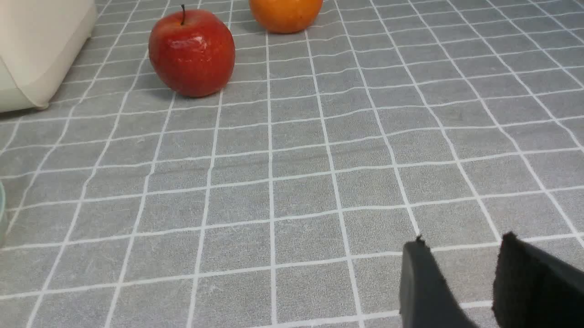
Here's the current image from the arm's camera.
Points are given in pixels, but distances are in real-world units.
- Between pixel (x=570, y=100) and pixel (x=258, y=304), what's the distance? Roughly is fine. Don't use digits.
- Thirty-two centimetres.
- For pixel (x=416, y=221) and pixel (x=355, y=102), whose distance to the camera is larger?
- Pixel (x=355, y=102).
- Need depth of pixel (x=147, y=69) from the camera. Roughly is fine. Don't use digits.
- Forty-seven centimetres.
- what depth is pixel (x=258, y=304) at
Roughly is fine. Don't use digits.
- Twenty-four centimetres.
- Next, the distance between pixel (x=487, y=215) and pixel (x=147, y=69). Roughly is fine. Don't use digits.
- Thirty-eight centimetres.
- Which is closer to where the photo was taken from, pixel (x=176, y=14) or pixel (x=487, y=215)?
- Pixel (x=487, y=215).
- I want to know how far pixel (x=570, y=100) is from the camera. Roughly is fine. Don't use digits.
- Thirty-six centimetres.
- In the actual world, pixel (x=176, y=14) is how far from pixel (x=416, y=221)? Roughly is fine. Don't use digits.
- Twenty-nine centimetres.
